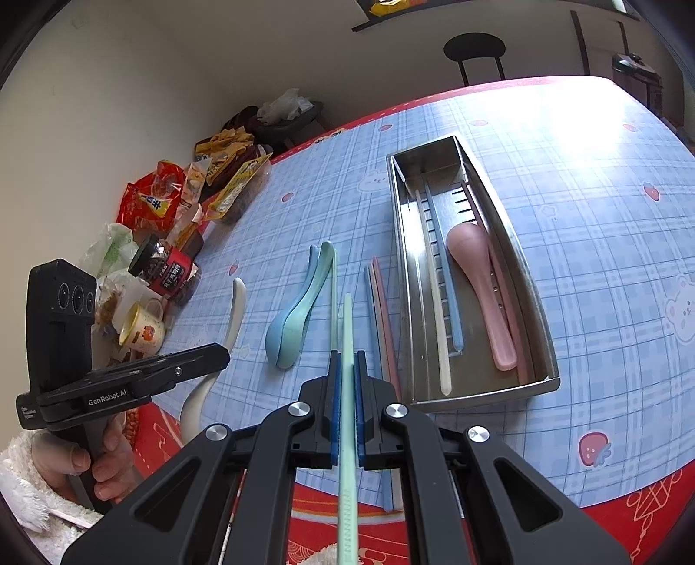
**Question:** Is the spot at (197, 267) further away from the camera than the steel tray at (537, 304)?
**Answer:** yes

**Question:** Note to self: check how much farther the spot at (173, 91) is from the camera than the spot at (273, 395). (in millimeters)
**Answer:** around 527 mm

**Question:** I want to know how far the spot at (310, 406) is from the camera. (in millimeters)
**Answer:** around 84 mm

